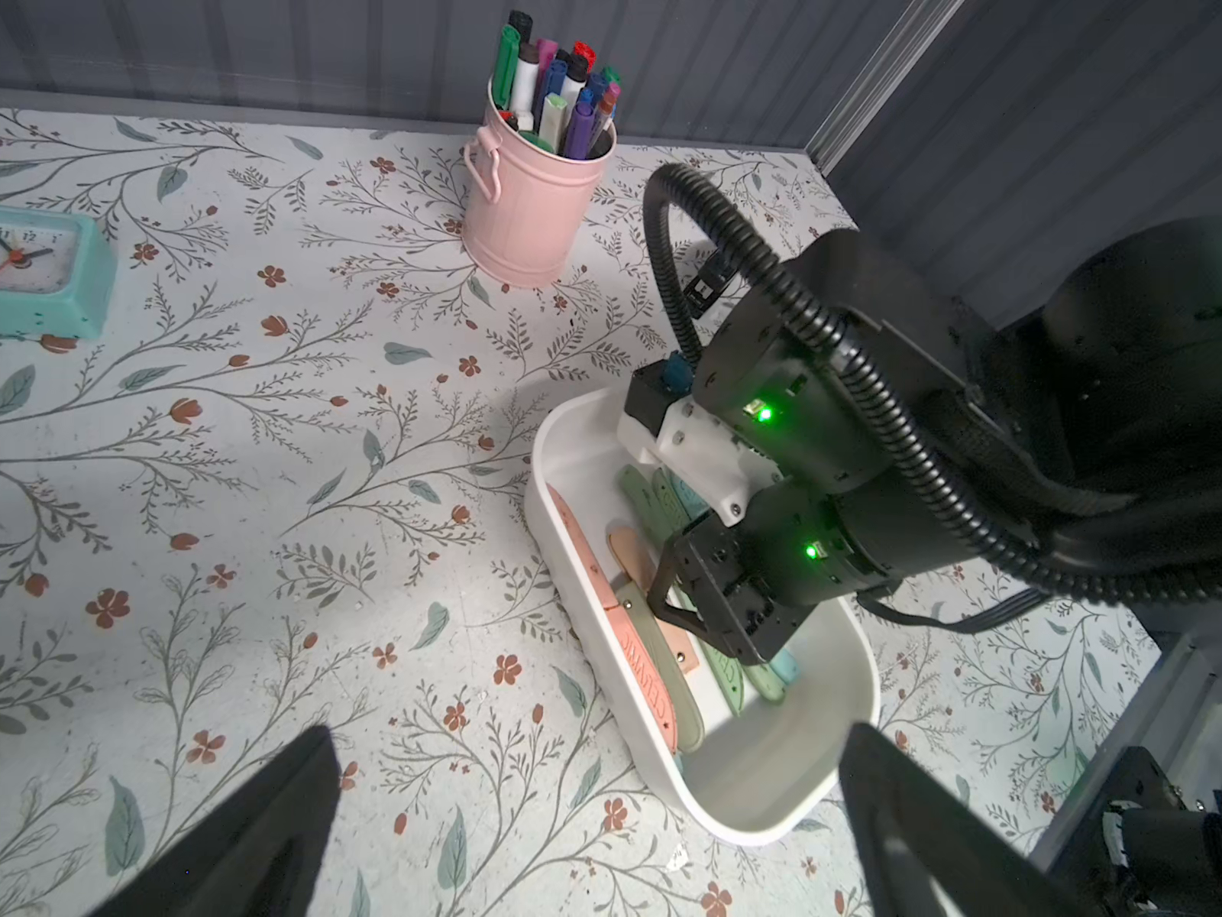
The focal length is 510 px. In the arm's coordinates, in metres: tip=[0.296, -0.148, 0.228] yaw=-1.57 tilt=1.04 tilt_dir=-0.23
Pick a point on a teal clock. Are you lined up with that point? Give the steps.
Teal clock: at (16, 270)
Spot straight below the gripper: (438, 770)
Gap right in the image: about -0.254 m
Gap up in the image: about 0.213 m
Image right, in the arm's axes = (cos(yaw), sin(yaw)) = (cos(-1.57), sin(-1.57)) = (0.001, -1.000)
Image up, in the arm's axes = (-sin(yaw), cos(yaw)) = (1.000, 0.001)
Move = gap right * image right + gap up * image up = -0.254 * (0.001, -1.000) + 0.213 * (1.000, 0.001) = (0.213, 0.254) m
New position = tip + move = (0.296, -0.148) + (0.213, 0.254) = (0.509, 0.106) m
Length of the move = sqrt(0.213^2 + 0.254^2) = 0.331 m
Lined up (within 0.02 m)? 0.331 >= 0.02, so no
